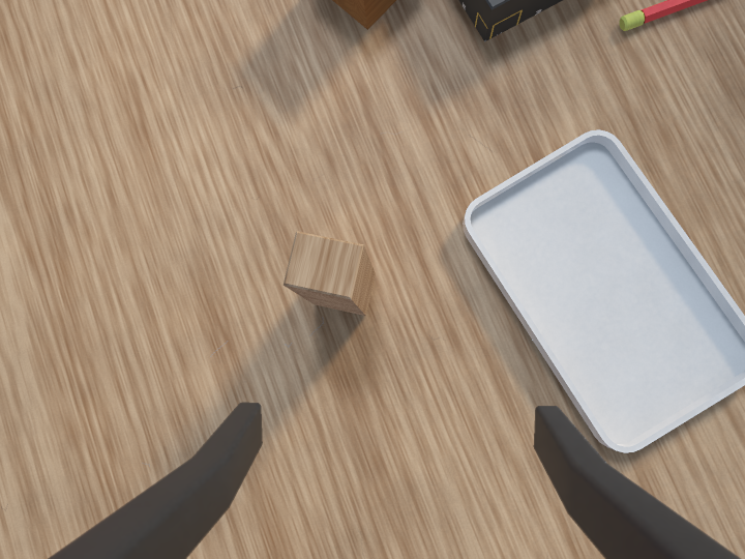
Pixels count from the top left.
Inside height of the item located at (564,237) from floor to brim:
9 mm
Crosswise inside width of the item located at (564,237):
82 mm
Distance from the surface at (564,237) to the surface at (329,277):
133 mm
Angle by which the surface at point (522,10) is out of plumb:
0°
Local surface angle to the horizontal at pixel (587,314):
0°
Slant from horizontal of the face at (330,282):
0°
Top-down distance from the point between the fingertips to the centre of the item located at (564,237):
112 mm
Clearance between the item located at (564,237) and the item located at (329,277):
50 mm
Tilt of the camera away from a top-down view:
9°
